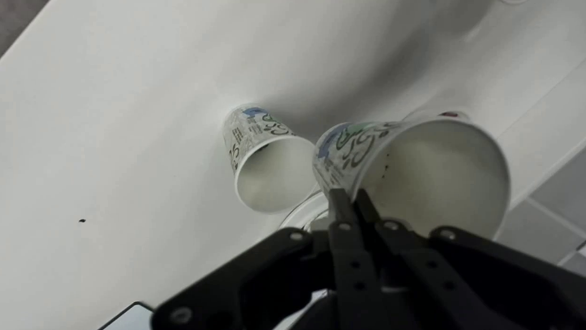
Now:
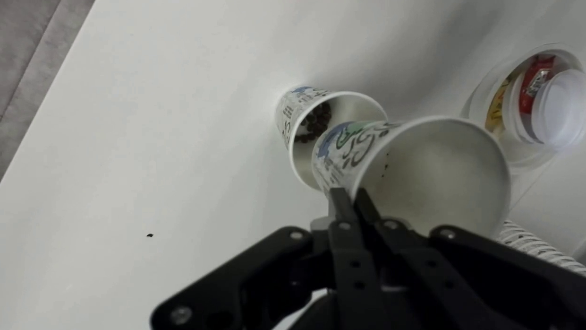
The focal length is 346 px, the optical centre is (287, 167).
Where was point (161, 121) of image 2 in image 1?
[110, 119]
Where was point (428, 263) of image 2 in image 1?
on the gripper
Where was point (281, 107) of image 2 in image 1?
[230, 125]
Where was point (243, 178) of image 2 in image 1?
[183, 178]
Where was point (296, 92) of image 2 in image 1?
[247, 114]
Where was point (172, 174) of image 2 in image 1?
[113, 168]
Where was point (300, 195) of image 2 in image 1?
[234, 197]
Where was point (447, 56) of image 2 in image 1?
[378, 98]
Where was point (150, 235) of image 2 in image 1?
[82, 220]
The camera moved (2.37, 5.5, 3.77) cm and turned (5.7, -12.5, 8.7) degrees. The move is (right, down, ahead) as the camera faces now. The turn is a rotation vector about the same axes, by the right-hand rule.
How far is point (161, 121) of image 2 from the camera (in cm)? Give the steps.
In image 1: (110, 119)
Lens distortion: small
With the camera's turn undone = (110, 119) rotated by (-5.7, 12.5, -8.7) degrees = (195, 176)
Shift in y = 176 − 121 = 55 px
Pixels from centre = 176 − 167 = 9 px
Depth = (focal length × move down − pixels from centre × move ahead) ÷ shift = (346 × 5.5 − 9 × 3.77) ÷ 55 = (1903 − 33.93) ÷ 55 = 1869.07 ÷ 55 = 34.0 cm
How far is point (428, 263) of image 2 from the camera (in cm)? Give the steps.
In image 1: it moves with the camera, so can't triangulate
Depth ≈ 9.8 cm
